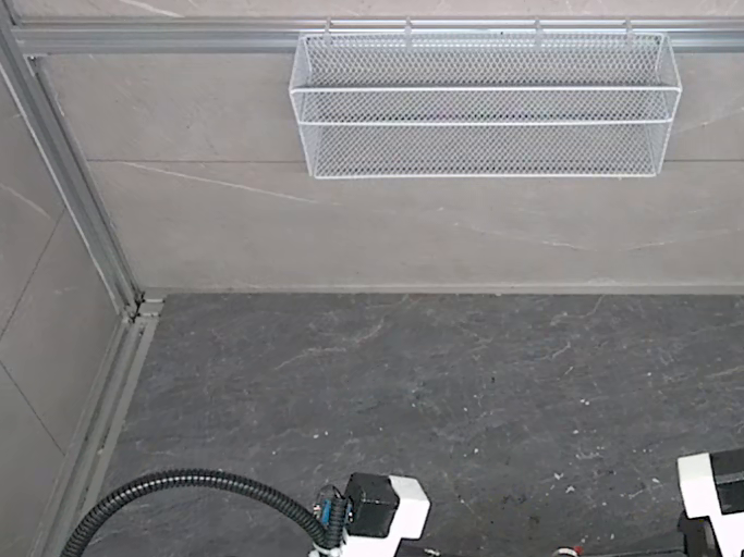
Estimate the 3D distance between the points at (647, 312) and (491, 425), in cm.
32.0
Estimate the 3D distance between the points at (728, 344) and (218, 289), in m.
0.786
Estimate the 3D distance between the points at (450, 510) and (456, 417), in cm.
14.8
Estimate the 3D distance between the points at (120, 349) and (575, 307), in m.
0.704
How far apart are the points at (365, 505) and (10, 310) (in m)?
0.718
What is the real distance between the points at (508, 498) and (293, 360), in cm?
38.0
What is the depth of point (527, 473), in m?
1.031
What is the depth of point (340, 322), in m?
1.196
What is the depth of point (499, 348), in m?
1.163
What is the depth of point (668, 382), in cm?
112.5
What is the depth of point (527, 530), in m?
0.983
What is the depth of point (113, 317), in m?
1.254
